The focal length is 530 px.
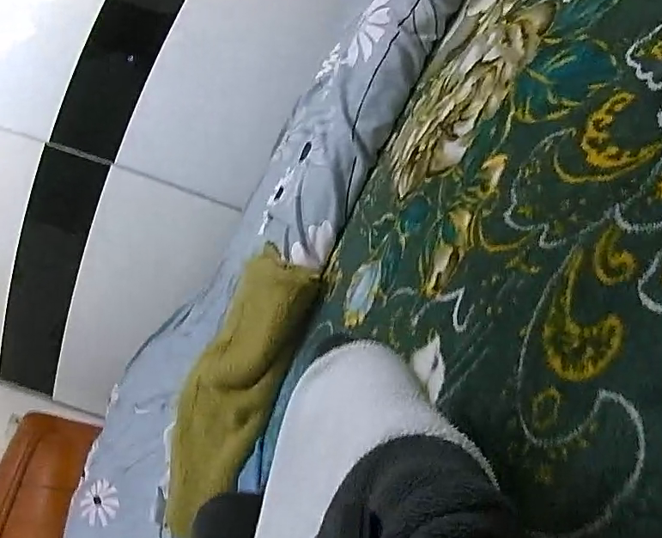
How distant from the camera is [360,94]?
597 mm

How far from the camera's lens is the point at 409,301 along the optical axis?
372 mm

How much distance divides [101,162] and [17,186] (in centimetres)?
37.5

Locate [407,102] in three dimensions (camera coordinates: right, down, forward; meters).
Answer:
(0.081, -0.192, 0.578)

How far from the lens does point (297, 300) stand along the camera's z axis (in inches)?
23.26

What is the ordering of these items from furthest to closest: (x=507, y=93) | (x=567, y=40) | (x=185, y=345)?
1. (x=185, y=345)
2. (x=507, y=93)
3. (x=567, y=40)

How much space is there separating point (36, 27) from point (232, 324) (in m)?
1.69

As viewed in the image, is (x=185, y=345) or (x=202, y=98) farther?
(x=202, y=98)

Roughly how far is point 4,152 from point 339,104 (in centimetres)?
174.2

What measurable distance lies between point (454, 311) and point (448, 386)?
0.05m

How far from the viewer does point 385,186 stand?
534mm

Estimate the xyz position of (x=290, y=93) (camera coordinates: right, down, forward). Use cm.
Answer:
(-15.6, -64.8, 186.1)

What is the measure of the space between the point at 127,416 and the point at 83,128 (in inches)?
42.61

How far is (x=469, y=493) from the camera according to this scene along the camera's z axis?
9.6cm

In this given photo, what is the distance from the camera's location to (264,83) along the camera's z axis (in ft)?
6.04

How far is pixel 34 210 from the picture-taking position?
6.101ft

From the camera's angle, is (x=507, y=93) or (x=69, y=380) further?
(x=69, y=380)

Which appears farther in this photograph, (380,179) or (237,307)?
(237,307)

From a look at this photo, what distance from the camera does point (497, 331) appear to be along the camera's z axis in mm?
254

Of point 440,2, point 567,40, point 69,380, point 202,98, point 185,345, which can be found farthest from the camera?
point 69,380

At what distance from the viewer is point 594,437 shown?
17.0cm

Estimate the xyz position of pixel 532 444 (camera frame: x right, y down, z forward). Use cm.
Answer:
(8.4, 7.1, 19.9)

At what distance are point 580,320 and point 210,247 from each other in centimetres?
190.2
